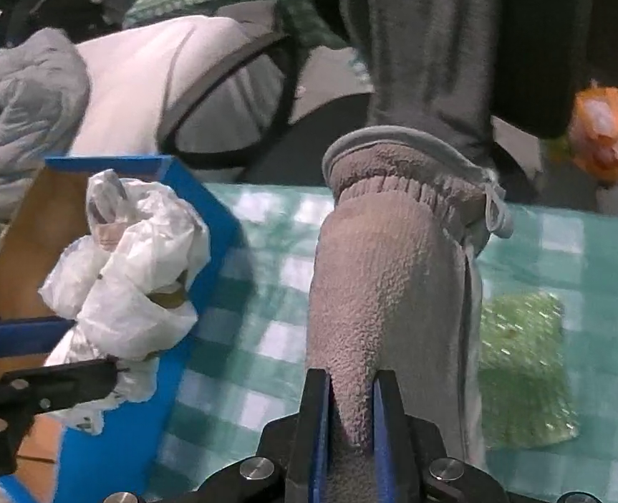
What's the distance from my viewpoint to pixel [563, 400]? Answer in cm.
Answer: 24.6 cm
